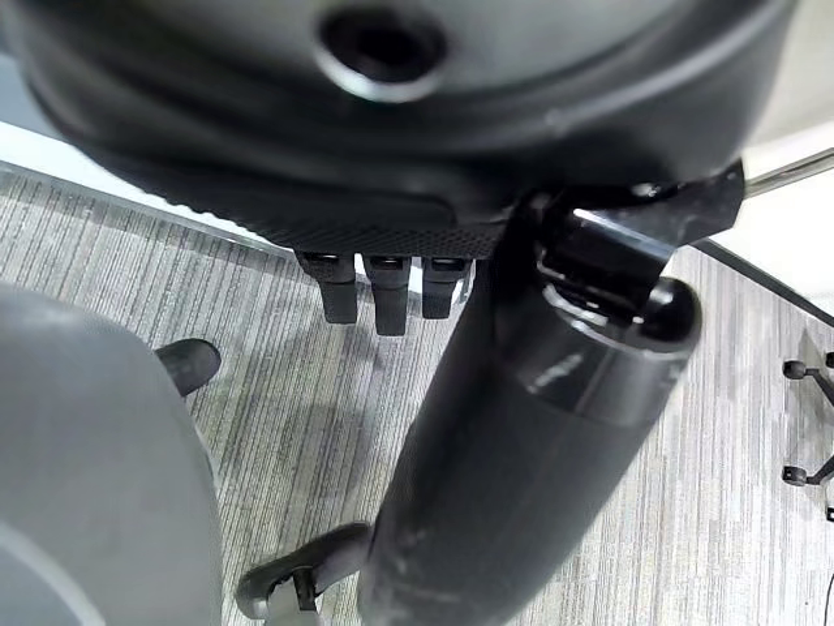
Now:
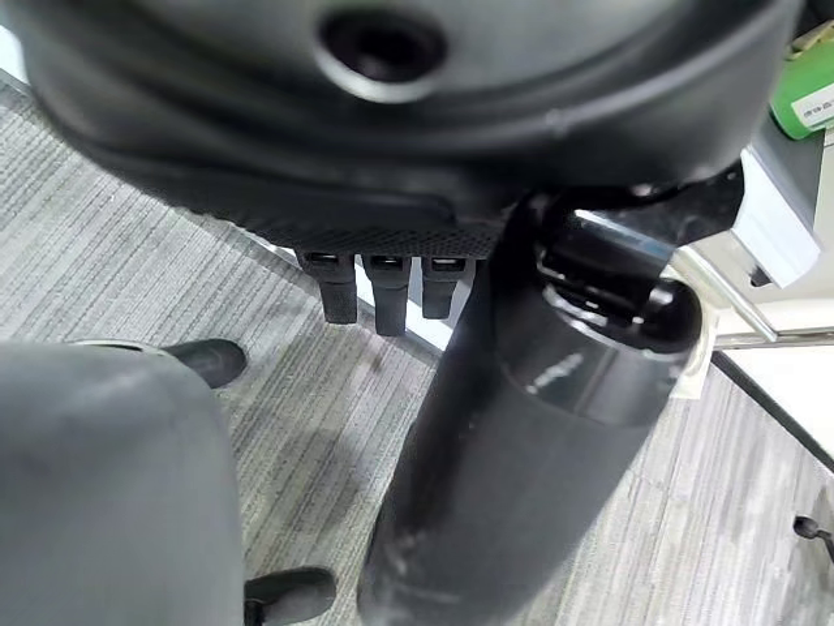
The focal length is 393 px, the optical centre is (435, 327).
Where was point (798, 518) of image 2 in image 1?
[786, 363]
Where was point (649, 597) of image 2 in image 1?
[663, 467]
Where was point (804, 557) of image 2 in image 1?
[798, 397]
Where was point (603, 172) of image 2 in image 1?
on the gripper
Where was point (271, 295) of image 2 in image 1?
[225, 282]
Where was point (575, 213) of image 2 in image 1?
on the gripper
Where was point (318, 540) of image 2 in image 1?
[346, 500]
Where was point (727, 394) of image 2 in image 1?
[699, 265]
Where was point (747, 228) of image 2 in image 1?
hidden
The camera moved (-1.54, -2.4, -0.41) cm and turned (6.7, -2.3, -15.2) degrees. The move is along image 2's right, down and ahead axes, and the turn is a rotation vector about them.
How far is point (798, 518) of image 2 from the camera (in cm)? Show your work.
Same point in image 1: (786, 363)
Lens distortion: small
Without the rotation = (786, 363) rotated by (-6.7, 2.3, 15.2) degrees = (798, 512)
Parallax in y = 512 − 518 = -6 px, too small to triangulate
Depth by eye ≈ 115.5 cm
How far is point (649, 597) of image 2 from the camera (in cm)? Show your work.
Same point in image 1: (663, 467)
Lens distortion: small
Without the rotation = (663, 467) rotated by (-6.7, 2.3, 15.2) degrees = (644, 588)
Parallax in y = 588 − 597 = -9 px, too small to triangulate
Depth by eye ≈ 88.0 cm
